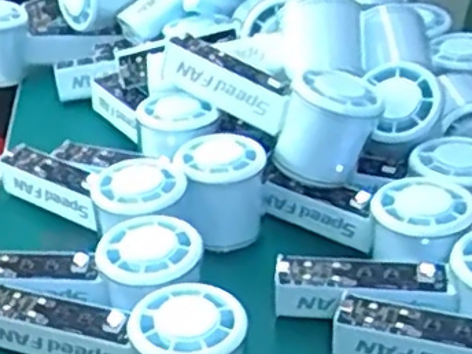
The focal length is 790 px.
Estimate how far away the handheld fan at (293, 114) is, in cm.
52.2
